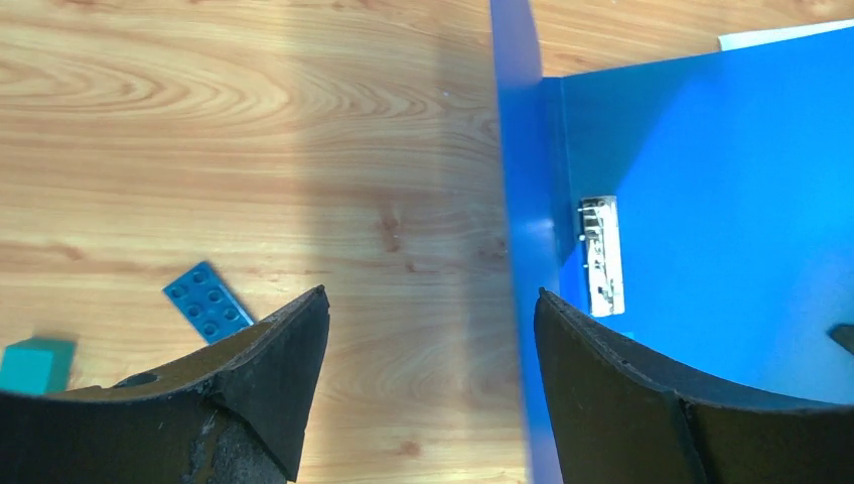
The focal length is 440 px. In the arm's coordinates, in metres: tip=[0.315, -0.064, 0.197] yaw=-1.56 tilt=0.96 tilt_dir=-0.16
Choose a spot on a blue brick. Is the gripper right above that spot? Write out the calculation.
Blue brick: at (199, 294)
Going straight down, the gripper lands at: (370, 278)
Gap right in the image: about -0.116 m
Gap up in the image: about -0.012 m
Image right, in the arm's axes = (cos(yaw), sin(yaw)) = (cos(-1.56), sin(-1.56)) = (0.011, -1.000)
Image up, in the arm's axes = (-sin(yaw), cos(yaw)) = (1.000, 0.011)
Move = gap right * image right + gap up * image up = -0.116 * (0.011, -1.000) + (-0.012) * (1.000, 0.011) = (-0.013, 0.116) m
Target = tip + move = (0.315, -0.064) + (-0.013, 0.116) = (0.302, 0.052) m
Distance to move = sqrt((-0.013)^2 + 0.116^2) = 0.117 m
Lined up (within 0.02 m)? 0.117 >= 0.02, so no
